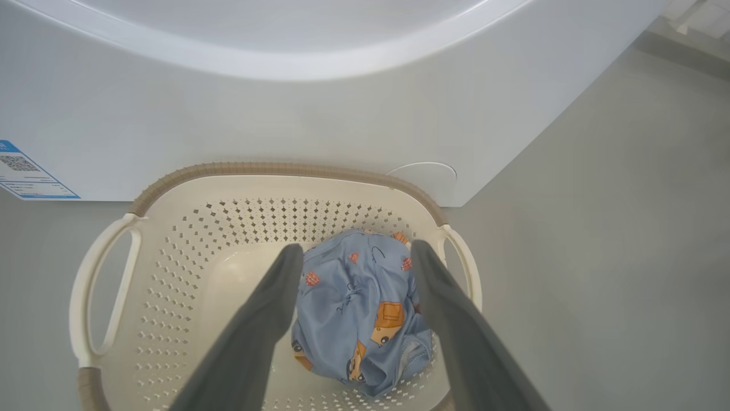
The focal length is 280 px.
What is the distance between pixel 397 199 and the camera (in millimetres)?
324

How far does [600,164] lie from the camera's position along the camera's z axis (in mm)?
634

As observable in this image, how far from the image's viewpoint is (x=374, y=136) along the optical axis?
297mm

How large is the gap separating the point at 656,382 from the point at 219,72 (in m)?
0.700

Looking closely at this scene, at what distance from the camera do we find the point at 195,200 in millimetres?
285

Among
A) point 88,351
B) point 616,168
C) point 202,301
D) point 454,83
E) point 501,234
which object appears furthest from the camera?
point 616,168

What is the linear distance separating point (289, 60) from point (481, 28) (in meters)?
0.150

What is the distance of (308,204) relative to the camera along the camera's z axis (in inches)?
13.37

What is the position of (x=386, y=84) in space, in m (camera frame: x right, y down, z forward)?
(0.016, -0.118, 0.238)

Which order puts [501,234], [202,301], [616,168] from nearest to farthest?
[202,301] → [501,234] → [616,168]

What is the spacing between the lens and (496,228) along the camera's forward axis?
488 millimetres

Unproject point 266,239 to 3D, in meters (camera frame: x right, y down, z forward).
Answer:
(-0.141, 0.027, 0.388)

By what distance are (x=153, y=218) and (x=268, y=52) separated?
7.16 inches

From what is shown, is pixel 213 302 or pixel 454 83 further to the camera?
pixel 213 302

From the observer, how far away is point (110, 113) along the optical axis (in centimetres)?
22.5

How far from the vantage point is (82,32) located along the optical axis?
0.563 feet

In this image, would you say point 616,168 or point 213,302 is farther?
point 616,168

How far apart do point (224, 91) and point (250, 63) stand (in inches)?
1.27

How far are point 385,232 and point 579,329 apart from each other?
1.143ft

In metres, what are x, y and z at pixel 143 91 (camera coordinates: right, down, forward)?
(-0.180, -0.104, 0.213)

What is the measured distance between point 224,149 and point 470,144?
275 millimetres

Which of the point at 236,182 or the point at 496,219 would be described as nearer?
the point at 236,182

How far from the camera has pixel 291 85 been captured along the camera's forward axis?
0.229 meters
